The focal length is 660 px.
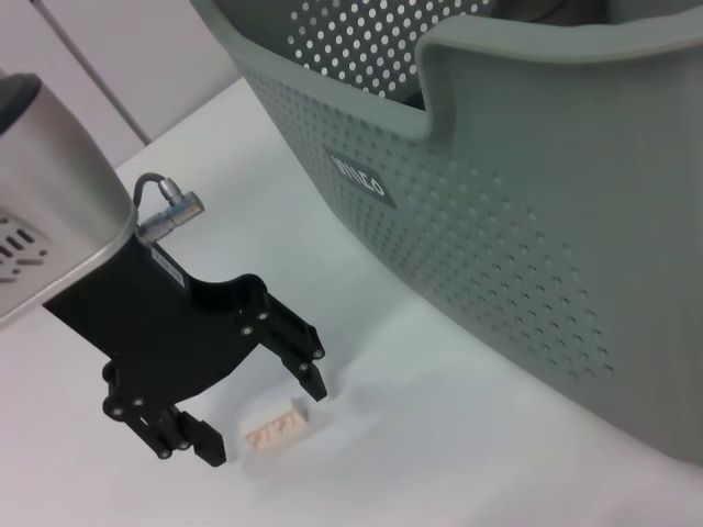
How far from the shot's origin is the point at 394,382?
34.5 centimetres

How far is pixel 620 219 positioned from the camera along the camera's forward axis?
0.162m

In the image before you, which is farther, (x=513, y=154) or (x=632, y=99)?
(x=513, y=154)

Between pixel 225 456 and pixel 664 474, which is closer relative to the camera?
pixel 664 474

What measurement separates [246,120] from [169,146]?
0.305 feet

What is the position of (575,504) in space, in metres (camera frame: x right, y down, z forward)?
(0.086, 0.094, 0.265)

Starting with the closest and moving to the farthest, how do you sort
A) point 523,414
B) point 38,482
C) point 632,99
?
point 632,99, point 523,414, point 38,482

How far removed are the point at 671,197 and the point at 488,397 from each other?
0.184 m

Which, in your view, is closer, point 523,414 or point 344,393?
point 523,414

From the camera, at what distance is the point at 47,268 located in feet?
0.717

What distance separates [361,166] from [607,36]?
16.5cm

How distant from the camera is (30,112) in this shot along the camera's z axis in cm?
19.6

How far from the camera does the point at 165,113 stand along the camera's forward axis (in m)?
0.696

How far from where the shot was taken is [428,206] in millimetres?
253

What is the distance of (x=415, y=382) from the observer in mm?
339

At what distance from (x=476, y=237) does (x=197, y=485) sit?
218 mm

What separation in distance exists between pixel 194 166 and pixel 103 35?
0.513ft

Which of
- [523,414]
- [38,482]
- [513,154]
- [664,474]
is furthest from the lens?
[38,482]

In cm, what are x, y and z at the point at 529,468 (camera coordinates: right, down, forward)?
(7.3, 8.5, 28.3)

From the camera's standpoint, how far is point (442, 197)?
0.774ft

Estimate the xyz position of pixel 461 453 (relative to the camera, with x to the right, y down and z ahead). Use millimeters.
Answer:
(47, 84, 301)

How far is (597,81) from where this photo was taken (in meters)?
0.131

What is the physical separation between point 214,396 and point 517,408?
0.605 ft
